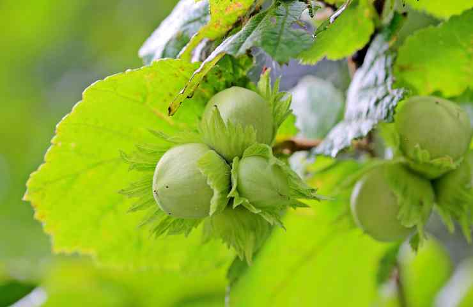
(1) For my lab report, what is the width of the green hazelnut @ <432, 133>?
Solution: 1.8 centimeters or so.
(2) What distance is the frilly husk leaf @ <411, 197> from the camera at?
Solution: The camera is 23.7 centimeters from the frilly husk leaf @ <411, 197>.
